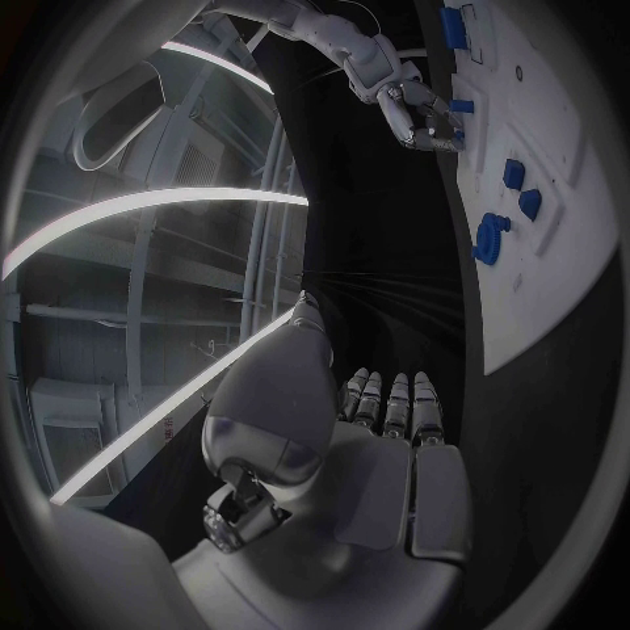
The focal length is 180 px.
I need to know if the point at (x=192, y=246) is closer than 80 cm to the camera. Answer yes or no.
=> No.
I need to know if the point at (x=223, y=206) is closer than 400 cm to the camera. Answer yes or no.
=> Yes.
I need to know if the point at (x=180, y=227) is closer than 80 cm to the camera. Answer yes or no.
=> No.
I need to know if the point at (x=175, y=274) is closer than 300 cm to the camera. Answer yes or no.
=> Yes.
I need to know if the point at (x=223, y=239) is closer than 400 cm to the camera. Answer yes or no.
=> Yes.
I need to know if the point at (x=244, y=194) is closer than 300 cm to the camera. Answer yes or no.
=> Yes.
